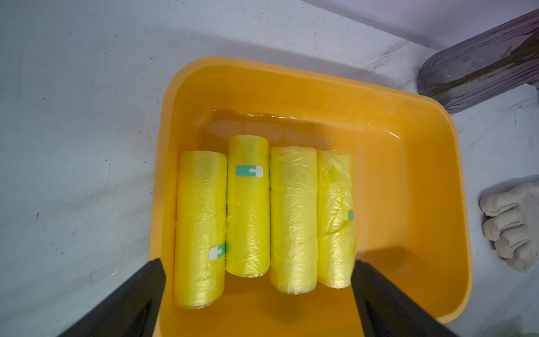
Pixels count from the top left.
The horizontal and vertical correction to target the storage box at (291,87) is 2.7 centimetres right and 6.7 centimetres up.
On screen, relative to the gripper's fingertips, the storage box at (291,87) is higher.
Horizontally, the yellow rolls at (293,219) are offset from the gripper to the right.
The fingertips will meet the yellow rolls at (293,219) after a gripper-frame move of 2.5 centimetres right, 3.8 centimetres down and 8.0 centimetres forward.
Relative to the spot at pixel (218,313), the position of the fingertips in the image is higher.
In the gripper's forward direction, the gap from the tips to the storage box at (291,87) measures 15.6 centimetres.
